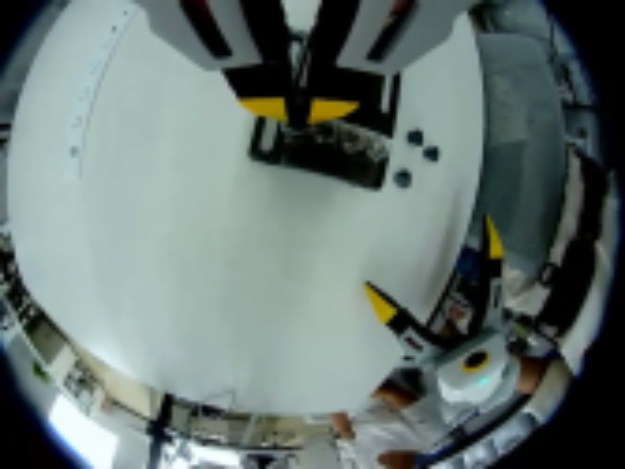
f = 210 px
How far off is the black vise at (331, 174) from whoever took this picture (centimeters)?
approx. 15.9 centimeters
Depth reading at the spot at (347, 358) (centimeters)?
approx. 27.6 centimeters
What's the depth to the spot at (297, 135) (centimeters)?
approx. 13.9 centimeters
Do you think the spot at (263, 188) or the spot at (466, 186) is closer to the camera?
the spot at (263, 188)
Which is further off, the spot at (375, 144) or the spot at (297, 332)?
the spot at (297, 332)
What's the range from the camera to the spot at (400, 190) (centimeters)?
approx. 21.4 centimeters
